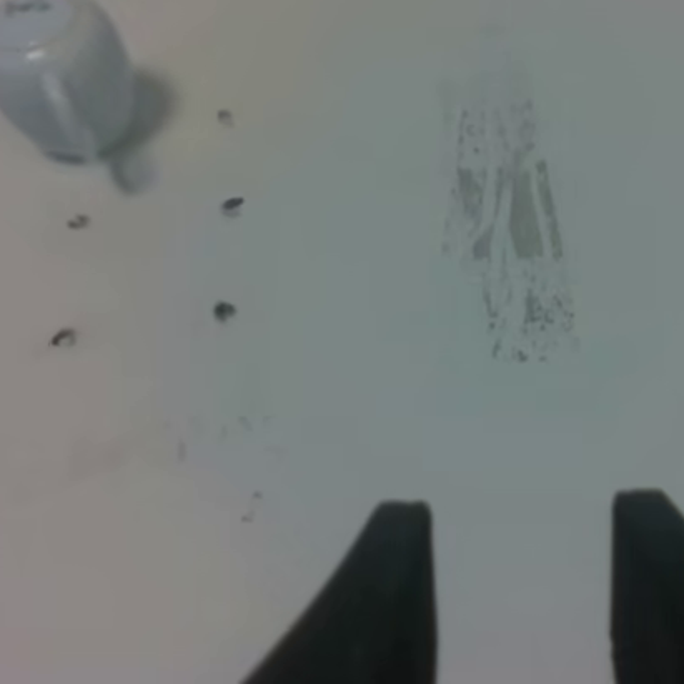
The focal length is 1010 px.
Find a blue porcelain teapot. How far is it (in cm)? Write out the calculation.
Location: (57, 77)
Endpoints: (21, 132), (94, 2)
Apparent span = sqrt((94 - 21)^2 + (132 - 2)^2) = 149 px
Physical span ≈ 7.8 cm
Distance = focal length * physical span / apparent span = 1010 * 7.8 / 149 = 52.9 cm
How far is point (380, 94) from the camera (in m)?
0.56
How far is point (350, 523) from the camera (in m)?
0.40
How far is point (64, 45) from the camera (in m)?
0.49
